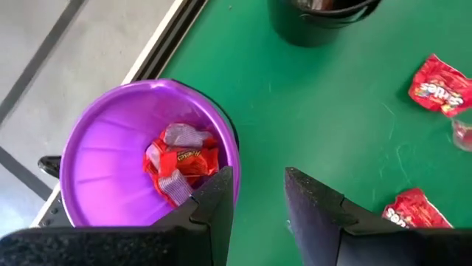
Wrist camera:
- Ranking the objects by how close they appear to the image's bottom edge, closest first, does the red packet at pixel (411, 213) rank above the red candy at pixel (441, 88)?
1: no
2: yes
- 2
- Which of the red candy at pixel (441, 88) or the red packet at pixel (411, 213) sits with a smaller gap to the image's upper border?
1: the red candy
2: the red packet
- 1
